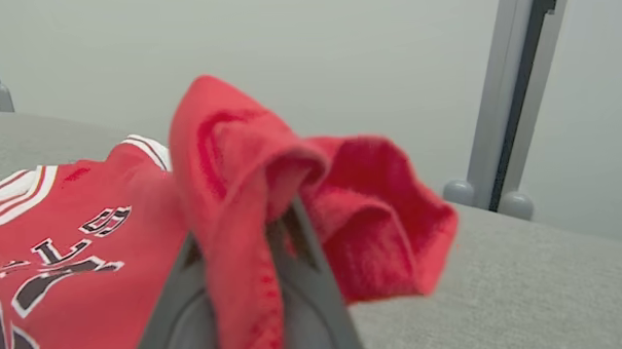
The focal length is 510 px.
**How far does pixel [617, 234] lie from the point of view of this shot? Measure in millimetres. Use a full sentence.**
From where the picture was taken, pixel [617, 234] is about 638 millimetres away.

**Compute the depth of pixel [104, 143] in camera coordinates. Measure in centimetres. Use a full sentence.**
The camera sees pixel [104, 143] at a depth of 49.3 centimetres.

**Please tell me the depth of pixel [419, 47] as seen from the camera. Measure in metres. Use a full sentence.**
Looking through the camera, pixel [419, 47] is about 0.637 metres away.

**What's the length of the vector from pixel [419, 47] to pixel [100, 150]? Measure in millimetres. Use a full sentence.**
The distance of pixel [419, 47] from pixel [100, 150] is about 402 millimetres.

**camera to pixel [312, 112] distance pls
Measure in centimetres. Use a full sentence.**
From the lens, pixel [312, 112] is about 73.6 centimetres away.

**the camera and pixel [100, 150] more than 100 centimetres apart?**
No

